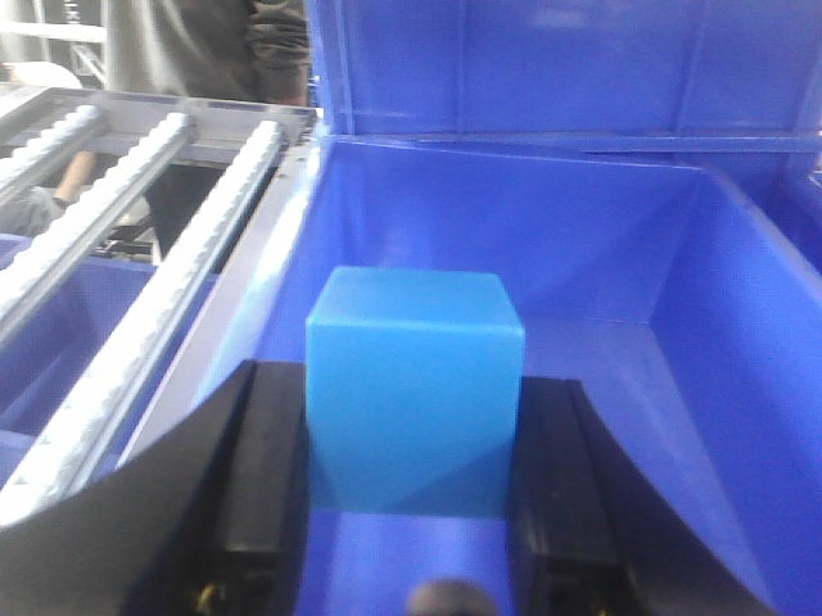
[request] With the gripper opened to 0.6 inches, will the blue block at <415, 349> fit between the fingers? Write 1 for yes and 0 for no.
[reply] 0
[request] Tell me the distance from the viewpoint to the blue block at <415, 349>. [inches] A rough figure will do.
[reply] The depth is 4 inches.
